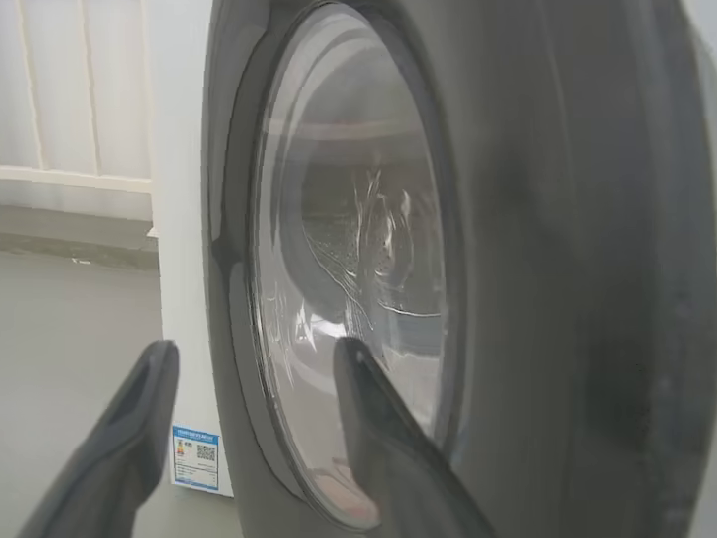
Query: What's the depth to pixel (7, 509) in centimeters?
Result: Around 57.7 cm.
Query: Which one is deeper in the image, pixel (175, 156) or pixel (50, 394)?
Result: Pixel (50, 394), I'd say.
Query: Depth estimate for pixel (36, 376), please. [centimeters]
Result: It's 83.8 cm away.
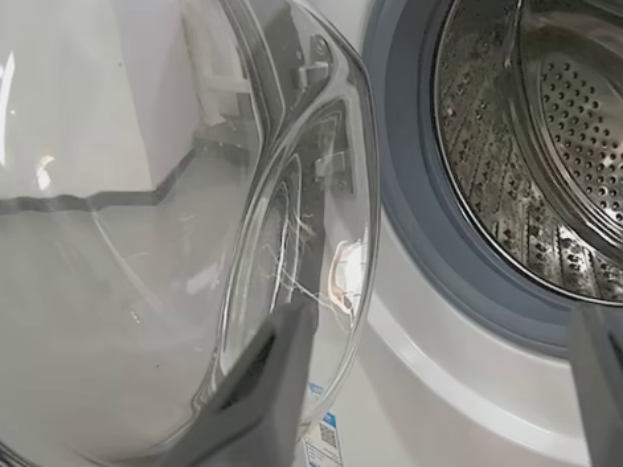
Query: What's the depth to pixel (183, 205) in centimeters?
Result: Around 29.8 cm.
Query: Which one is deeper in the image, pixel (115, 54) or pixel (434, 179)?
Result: Pixel (434, 179), I'd say.
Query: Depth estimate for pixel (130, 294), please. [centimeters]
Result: It's 28.3 cm away.
